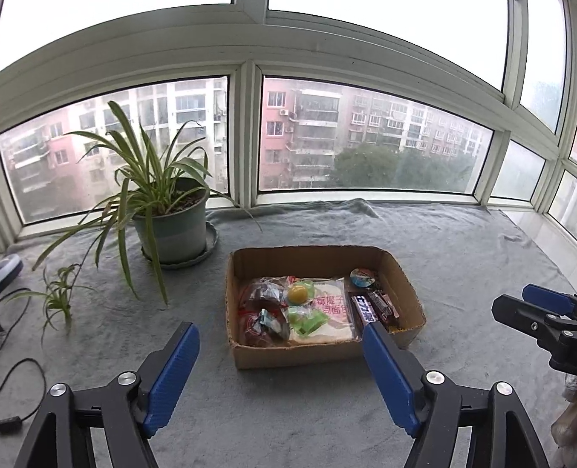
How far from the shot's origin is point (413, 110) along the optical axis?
605mm

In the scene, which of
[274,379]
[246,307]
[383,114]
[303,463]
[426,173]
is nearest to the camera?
[303,463]

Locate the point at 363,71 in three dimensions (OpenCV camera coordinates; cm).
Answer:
(15.8, -34.4, 45.7)

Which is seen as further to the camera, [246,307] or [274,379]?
[246,307]

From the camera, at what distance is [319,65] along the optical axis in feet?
1.429

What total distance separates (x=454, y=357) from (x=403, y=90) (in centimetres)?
57.4

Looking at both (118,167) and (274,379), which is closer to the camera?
(274,379)

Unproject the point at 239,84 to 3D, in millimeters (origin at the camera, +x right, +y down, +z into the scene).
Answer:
(-93, -297, 449)

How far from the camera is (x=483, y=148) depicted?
2.410 feet

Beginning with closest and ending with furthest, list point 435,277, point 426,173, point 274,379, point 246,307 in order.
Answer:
point 274,379 → point 246,307 → point 435,277 → point 426,173

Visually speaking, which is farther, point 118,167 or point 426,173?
point 426,173

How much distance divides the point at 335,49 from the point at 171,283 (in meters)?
0.533

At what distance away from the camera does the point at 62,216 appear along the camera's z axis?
0.508 metres

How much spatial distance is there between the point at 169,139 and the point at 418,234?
2.056ft

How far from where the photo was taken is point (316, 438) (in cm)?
22.6

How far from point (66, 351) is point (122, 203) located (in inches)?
9.65

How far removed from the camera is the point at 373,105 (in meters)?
0.579

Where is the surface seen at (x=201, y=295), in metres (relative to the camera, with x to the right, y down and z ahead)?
(-0.137, 0.096, 0.389)

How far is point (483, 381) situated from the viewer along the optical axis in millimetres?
274

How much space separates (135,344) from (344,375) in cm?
29.0

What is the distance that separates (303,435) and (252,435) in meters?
0.058

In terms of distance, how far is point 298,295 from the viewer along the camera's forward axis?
339 millimetres

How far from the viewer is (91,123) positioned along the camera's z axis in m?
0.420
